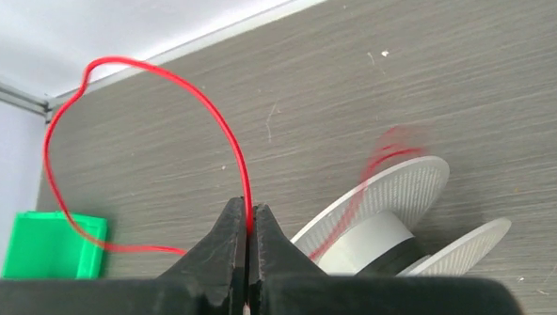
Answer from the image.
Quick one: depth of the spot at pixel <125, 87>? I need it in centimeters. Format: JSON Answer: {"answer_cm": 74}
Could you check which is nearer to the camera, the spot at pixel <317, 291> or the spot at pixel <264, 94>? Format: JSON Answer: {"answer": "spot at pixel <317, 291>"}
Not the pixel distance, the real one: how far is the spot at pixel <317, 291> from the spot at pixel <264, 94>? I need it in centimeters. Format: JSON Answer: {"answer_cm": 55}
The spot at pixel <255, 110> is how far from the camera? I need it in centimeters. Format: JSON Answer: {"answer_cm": 58}
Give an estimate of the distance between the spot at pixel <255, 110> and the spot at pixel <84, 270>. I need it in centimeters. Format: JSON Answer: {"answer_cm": 36}
